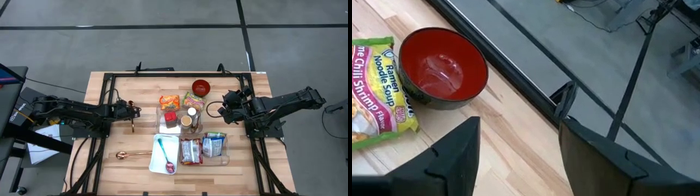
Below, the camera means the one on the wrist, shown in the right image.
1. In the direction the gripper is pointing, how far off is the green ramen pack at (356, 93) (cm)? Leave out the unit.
15.3
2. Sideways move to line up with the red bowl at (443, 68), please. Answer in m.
left 0.086
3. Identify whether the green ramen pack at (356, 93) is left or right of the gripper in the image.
left
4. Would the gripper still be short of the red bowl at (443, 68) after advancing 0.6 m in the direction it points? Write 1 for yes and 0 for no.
0
